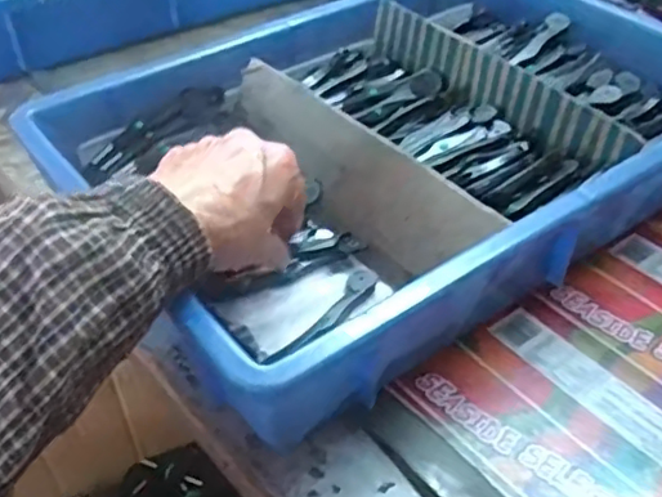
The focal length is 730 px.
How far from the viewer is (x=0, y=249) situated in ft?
0.904

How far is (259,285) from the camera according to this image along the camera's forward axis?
44.8cm

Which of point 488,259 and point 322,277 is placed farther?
point 322,277

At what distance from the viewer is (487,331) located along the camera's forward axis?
0.433m

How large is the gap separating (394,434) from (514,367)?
0.275 ft

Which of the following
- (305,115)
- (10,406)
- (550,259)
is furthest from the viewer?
(305,115)

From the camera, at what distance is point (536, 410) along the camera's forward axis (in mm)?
390

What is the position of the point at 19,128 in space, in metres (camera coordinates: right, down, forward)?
(-0.198, -0.076, 0.471)

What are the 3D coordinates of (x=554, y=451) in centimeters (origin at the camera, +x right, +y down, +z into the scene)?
(11.4, 10.3, 36.9)

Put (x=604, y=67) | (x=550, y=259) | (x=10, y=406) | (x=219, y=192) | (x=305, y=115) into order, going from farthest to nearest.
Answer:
(x=604, y=67)
(x=305, y=115)
(x=550, y=259)
(x=219, y=192)
(x=10, y=406)

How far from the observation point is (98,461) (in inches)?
25.44

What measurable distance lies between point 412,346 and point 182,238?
14.0cm

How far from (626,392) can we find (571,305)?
71mm

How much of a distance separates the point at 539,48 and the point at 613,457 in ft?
1.178

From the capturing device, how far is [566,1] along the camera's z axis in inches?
24.95

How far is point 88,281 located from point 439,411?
200mm

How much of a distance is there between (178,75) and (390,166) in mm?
170

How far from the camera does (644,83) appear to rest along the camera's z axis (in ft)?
1.892

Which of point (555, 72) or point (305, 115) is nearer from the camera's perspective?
point (305, 115)

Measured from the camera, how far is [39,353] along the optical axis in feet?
0.878

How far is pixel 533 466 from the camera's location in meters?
0.362

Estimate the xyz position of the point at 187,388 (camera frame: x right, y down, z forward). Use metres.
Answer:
(-0.079, 0.077, 0.399)

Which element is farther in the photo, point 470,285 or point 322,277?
point 322,277
